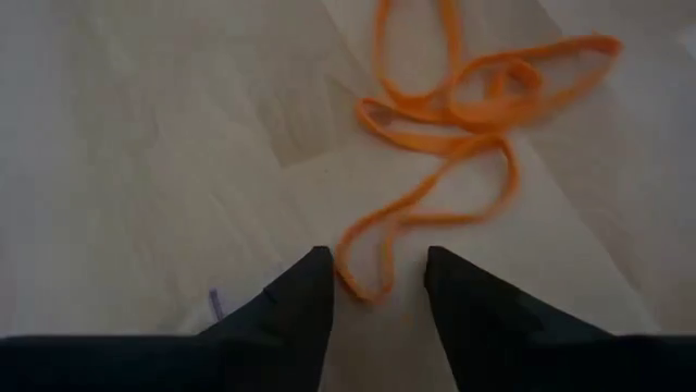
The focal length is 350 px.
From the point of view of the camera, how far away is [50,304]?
97 mm

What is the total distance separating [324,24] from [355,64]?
0.071 ft

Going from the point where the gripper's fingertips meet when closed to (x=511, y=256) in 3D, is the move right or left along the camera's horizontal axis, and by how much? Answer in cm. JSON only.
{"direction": "right", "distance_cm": 3.9}

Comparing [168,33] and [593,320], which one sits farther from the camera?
[168,33]

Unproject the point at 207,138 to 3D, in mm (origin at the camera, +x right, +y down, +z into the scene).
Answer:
(-47, -20, 115)

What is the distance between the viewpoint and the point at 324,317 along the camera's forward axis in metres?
0.090

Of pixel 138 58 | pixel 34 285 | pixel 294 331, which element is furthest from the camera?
pixel 138 58

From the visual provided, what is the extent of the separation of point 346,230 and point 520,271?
0.177ft

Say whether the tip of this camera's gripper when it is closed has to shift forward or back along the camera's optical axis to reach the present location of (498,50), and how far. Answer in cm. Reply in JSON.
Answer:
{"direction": "forward", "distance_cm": 2.4}

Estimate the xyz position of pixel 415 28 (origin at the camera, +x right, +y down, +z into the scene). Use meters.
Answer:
(0.025, -0.065, 0.135)

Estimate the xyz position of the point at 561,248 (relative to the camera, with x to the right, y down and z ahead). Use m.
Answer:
(0.066, 0.016, 0.109)

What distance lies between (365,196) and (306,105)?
1.53 inches

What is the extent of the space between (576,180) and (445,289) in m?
0.065

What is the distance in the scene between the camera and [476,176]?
0.378 ft

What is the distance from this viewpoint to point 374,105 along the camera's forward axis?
124 millimetres

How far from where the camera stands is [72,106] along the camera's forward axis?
0.385ft

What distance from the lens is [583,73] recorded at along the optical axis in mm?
132

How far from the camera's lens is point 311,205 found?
11.0cm

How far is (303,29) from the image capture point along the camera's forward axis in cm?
13.2

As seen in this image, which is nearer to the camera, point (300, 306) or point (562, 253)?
point (300, 306)

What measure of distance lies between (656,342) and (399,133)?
91mm

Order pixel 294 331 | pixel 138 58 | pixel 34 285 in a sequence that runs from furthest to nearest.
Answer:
pixel 138 58
pixel 34 285
pixel 294 331

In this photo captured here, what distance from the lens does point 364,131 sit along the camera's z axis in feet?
0.390

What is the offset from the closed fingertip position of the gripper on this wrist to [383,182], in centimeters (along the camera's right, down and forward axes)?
(0.0, -2.4, 0.4)

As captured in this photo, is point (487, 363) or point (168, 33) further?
point (168, 33)

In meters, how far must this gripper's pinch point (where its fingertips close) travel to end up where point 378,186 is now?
0.023

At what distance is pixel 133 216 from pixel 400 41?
11.0 centimetres
